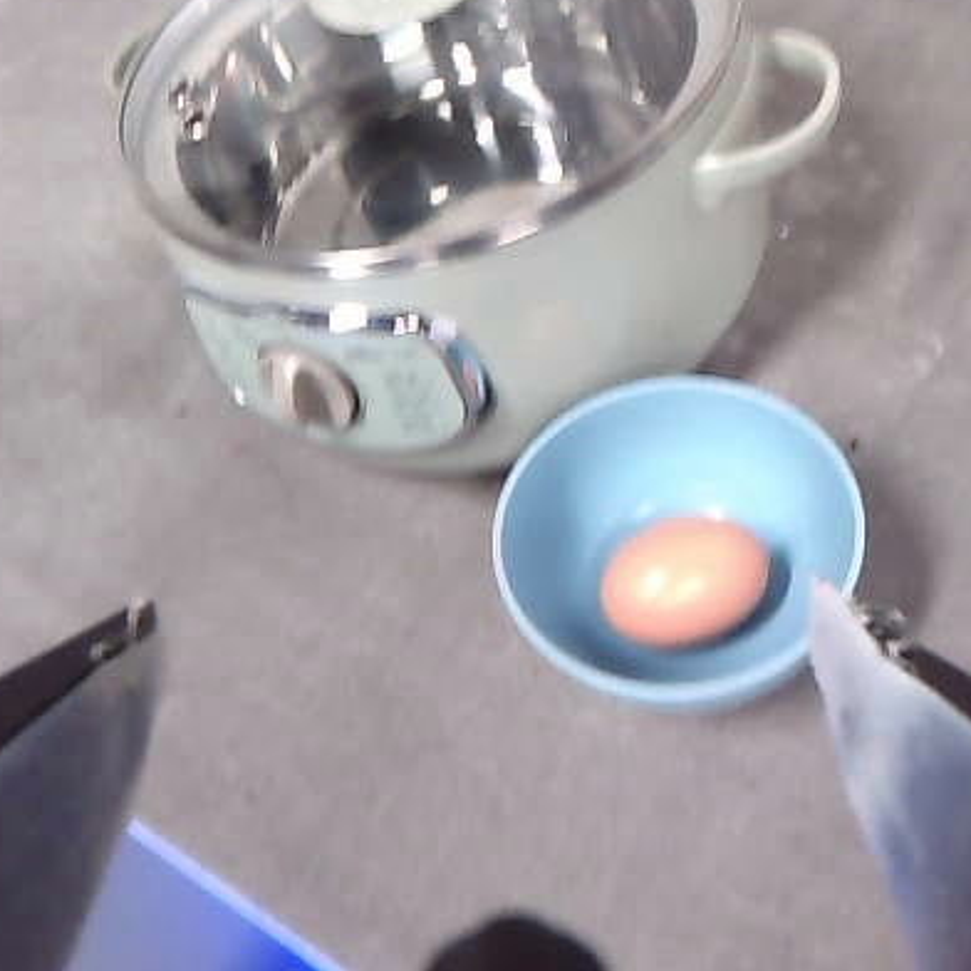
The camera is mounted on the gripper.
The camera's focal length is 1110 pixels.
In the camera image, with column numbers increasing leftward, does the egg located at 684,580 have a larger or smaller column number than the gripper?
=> smaller
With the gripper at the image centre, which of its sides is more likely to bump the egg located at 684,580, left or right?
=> right
